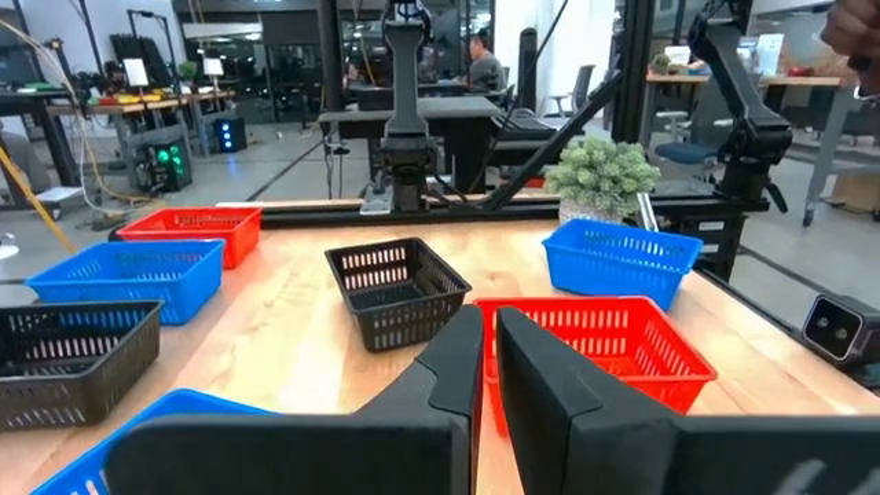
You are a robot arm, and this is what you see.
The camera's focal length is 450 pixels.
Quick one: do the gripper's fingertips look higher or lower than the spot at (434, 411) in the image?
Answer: In the image, the gripper's fingertips appear higher than the spot at (434, 411).
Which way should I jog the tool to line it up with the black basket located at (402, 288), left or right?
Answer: The answer is left.
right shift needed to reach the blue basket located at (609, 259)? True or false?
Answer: True
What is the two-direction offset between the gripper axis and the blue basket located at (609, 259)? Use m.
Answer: Move 0.160 m to the right and 0.109 m down.
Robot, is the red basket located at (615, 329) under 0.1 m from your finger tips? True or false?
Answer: False
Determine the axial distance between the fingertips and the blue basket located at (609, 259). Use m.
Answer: It's 0.334 m.
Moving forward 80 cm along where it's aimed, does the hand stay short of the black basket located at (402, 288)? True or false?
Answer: False
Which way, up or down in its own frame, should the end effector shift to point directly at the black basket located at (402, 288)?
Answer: Move the gripper down.
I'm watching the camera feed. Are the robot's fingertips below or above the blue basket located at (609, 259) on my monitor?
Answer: In the picture, the robot's fingertips are below the blue basket located at (609, 259).
